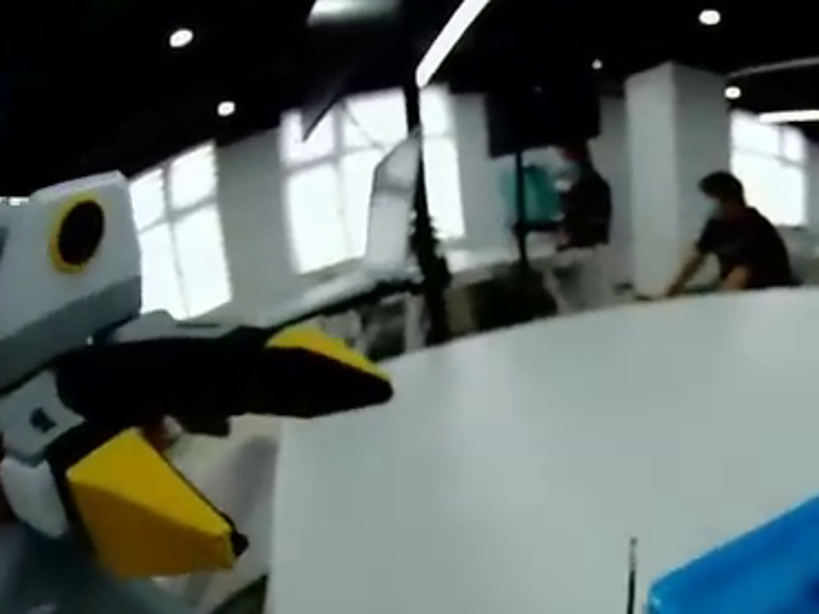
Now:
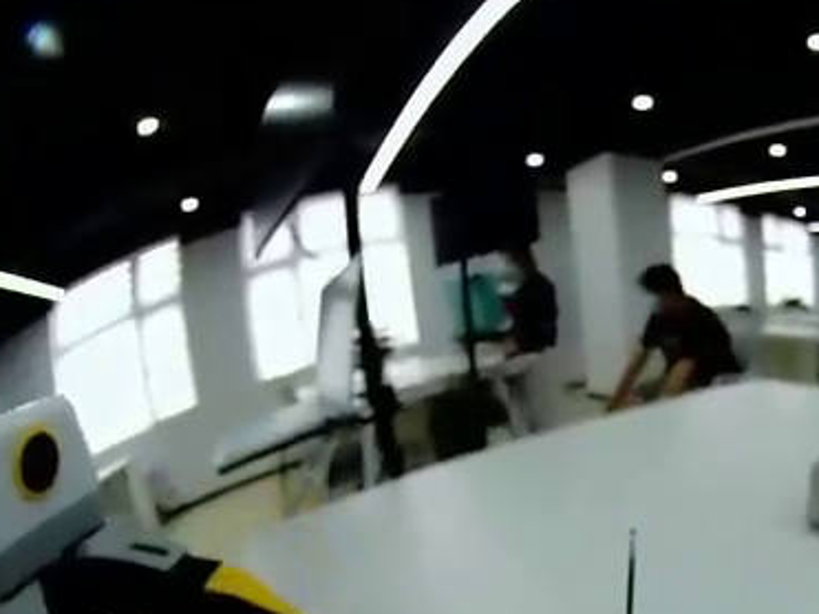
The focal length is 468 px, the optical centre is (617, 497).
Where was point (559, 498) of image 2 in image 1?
[621, 363]
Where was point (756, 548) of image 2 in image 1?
out of view
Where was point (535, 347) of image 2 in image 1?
[587, 243]
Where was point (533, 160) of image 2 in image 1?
[594, 63]
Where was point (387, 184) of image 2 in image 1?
[437, 82]
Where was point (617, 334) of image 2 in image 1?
[671, 237]
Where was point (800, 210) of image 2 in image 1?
out of view
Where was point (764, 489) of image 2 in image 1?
out of view
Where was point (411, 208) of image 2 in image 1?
[462, 107]
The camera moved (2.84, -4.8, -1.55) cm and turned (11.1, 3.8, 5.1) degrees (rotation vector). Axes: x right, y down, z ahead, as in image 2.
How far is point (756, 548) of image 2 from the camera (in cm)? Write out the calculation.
Same point in image 1: out of view, so can't triangulate
Depth by eye: about 40.5 cm
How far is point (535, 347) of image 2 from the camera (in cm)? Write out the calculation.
Same point in image 1: (587, 243)
Lens distortion: too large to triangulate
Depth by eye: about 221.6 cm
